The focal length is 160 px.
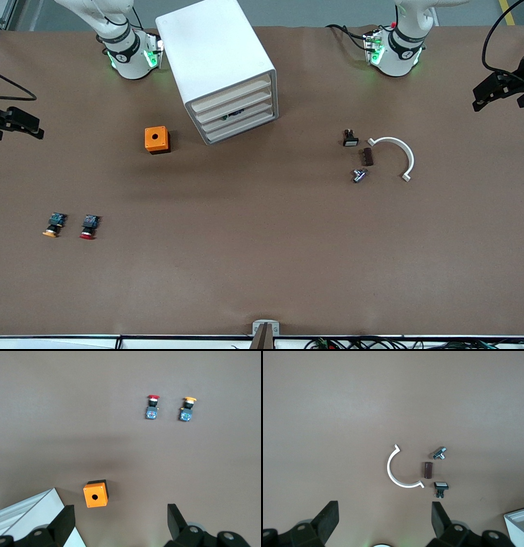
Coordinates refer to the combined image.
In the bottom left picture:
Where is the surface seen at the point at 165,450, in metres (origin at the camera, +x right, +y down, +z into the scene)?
(0.125, 0.003, 0.587)

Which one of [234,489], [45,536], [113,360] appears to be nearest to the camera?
[45,536]

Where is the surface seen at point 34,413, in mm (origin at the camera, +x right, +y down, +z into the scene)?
(-355, -133, 572)

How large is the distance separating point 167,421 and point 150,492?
11.16 inches

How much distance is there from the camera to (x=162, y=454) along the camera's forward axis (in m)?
0.591

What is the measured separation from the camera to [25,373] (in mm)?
544

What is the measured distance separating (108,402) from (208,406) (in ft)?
1.148

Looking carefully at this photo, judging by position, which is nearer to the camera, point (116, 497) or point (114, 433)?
point (114, 433)

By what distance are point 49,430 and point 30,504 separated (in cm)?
27.2

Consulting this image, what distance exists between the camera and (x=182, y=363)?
0.524m

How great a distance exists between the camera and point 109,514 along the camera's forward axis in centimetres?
64.9

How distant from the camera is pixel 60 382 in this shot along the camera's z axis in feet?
1.798

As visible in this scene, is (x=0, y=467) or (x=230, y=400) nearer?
(x=230, y=400)

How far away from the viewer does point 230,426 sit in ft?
1.842

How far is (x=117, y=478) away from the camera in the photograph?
24.22 inches

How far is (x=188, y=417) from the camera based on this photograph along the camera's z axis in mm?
533

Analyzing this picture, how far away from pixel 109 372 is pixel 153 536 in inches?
26.23
